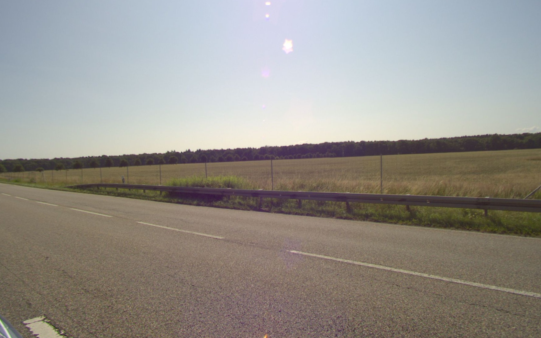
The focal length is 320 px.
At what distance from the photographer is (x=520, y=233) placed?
7.69 meters

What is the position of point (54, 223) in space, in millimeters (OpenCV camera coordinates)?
(-6823, 1683, 9940)

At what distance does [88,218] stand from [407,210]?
1081 cm

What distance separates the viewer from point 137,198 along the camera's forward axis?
18872 mm

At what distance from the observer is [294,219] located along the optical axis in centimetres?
1068

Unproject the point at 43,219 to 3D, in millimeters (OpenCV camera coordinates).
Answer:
(-7834, 1708, 10868)

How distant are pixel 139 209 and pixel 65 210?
3.15 m

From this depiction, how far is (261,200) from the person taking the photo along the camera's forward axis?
13704 mm

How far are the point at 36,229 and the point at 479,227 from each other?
11868mm

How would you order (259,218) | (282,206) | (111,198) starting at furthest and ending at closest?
(111,198)
(282,206)
(259,218)

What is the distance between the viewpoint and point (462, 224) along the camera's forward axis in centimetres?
850

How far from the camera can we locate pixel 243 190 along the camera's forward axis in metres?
14.8

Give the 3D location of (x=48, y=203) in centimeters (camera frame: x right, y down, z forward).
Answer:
(-1221, 185, 1728)

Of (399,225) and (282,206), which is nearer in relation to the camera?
(399,225)

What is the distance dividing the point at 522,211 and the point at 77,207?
16.8 meters

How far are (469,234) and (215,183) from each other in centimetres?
1069

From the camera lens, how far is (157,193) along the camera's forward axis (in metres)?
19.2

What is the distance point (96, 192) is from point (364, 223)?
2088 cm

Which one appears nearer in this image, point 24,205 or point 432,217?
point 432,217

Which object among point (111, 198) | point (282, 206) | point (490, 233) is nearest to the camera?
point (490, 233)

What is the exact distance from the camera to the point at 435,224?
29.0 ft

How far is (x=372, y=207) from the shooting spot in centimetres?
1098

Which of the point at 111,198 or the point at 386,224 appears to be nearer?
the point at 386,224
